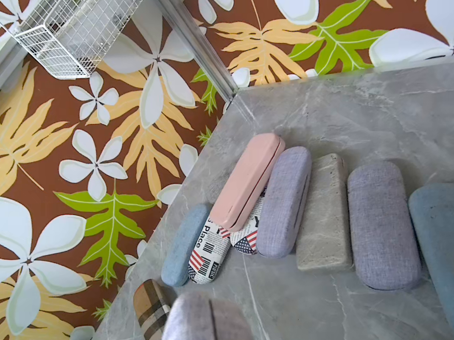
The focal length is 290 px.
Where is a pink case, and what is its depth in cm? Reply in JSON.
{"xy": [247, 182], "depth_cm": 44.4}
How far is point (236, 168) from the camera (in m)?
0.49
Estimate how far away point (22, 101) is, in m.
0.52
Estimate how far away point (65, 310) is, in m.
0.65
